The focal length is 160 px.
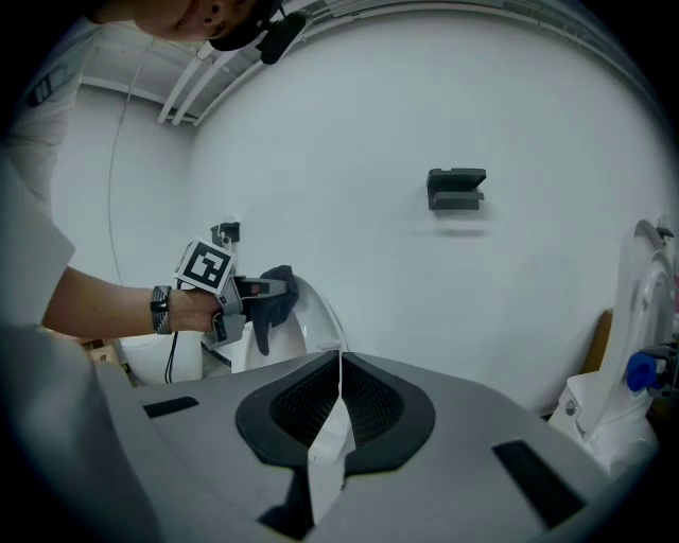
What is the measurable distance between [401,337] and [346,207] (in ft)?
1.708

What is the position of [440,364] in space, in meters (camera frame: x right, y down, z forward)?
(0.365, 0.333, 0.495)

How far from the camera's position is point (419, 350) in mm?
522

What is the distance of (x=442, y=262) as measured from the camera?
46.9 cm

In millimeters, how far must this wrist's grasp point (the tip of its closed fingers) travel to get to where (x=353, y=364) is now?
21

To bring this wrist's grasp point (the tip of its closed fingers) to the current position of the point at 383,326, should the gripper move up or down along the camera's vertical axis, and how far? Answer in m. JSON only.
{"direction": "down", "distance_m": 0.137}

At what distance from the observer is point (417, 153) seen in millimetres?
451

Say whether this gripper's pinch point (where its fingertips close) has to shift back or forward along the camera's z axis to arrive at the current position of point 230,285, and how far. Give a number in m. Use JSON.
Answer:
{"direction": "forward", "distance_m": 0.098}

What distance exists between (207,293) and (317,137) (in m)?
0.749

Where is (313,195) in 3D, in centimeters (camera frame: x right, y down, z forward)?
(-11.7, -32.3, 61.7)

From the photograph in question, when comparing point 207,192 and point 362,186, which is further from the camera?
point 207,192

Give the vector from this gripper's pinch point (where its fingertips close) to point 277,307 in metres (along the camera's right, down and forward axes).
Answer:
(-0.117, 0.010, 0.188)

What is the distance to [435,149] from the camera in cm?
42.6

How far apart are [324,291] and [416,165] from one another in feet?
1.891

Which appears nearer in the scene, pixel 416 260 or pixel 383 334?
pixel 416 260

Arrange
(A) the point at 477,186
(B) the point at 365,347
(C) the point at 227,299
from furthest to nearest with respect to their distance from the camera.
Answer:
1. (B) the point at 365,347
2. (A) the point at 477,186
3. (C) the point at 227,299

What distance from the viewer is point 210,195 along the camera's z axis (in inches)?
37.05

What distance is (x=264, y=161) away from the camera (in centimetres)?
70.5

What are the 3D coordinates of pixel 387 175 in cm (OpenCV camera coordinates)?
(16.0, -34.6, 50.1)

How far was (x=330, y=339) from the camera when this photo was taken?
30.6 centimetres

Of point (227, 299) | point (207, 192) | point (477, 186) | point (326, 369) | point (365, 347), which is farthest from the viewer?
point (207, 192)

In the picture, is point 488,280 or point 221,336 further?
point 488,280

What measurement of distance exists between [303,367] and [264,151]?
40.63 inches

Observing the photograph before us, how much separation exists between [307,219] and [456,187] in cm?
56.1

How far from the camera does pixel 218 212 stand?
905 millimetres

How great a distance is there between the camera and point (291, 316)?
0.351 meters

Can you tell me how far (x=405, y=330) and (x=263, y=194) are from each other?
0.892 meters
